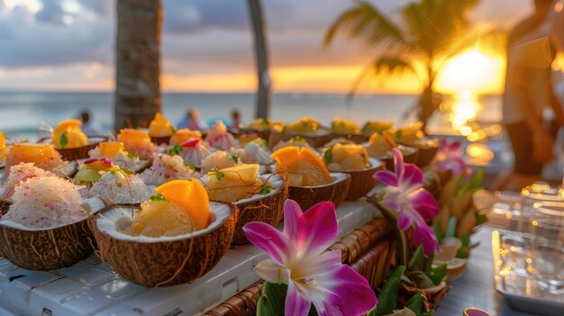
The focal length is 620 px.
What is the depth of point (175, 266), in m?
0.458
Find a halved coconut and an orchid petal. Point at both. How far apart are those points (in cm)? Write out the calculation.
Halved coconut: pixel (162, 248), depth ≈ 45.1 cm
Orchid petal: pixel (318, 229), depth ≈ 46.8 cm
Offset in the image plane ≈ 11.4 cm
Depth offset = 46.8 − 45.1 = 1.7 cm
Straight-line distance = √(offset in the image plane² + depth offset²) = √(11.4² + 1.7²) = 11.5 cm
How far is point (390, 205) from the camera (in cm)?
69.0
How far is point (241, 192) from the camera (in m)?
0.560
